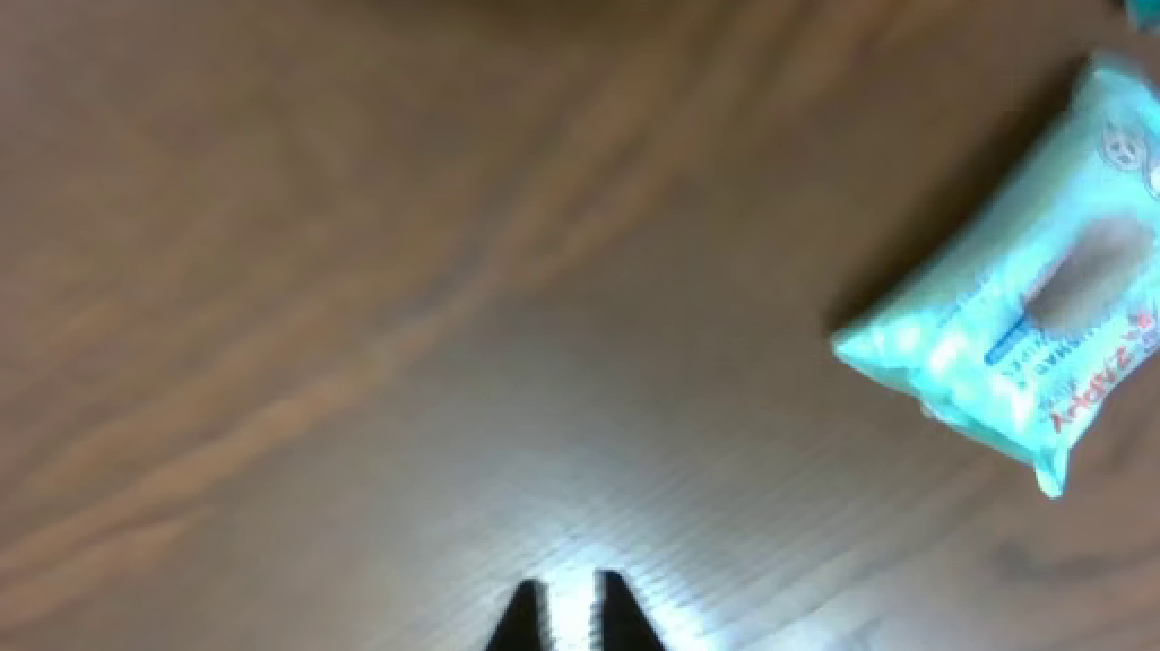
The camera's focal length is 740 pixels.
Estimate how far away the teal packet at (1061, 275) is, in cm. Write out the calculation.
Physical size: about 6.6 cm
Edges: (983, 211), (1152, 351)
Apparent size = sqrt((1152 - 983)^2 + (351 - 211)^2) = 219 px
Depth = focal length * physical size / apparent size = 740 * 6.6 / 219 = 22.3 cm
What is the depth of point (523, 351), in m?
0.270
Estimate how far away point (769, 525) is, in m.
0.279
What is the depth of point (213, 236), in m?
0.265
